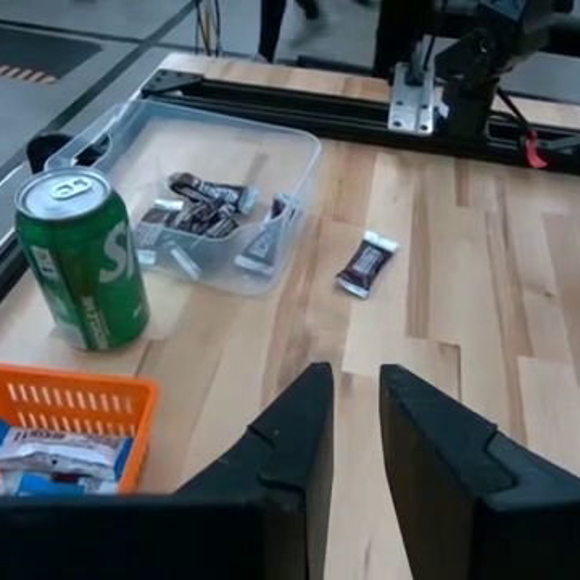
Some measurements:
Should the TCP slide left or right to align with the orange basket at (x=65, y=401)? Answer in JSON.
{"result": "left"}
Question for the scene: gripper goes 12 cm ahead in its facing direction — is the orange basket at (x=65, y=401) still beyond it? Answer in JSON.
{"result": true}
